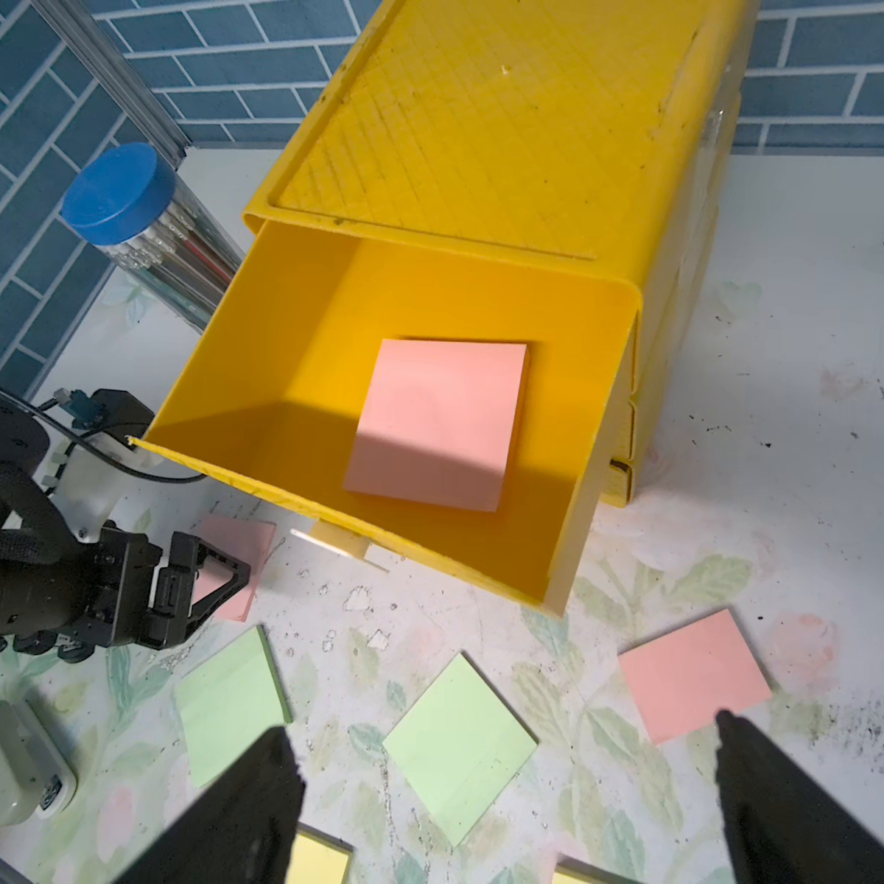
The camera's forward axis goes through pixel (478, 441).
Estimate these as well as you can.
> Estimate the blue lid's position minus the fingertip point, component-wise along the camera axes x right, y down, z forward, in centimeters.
-23.0, -20.0, 20.4
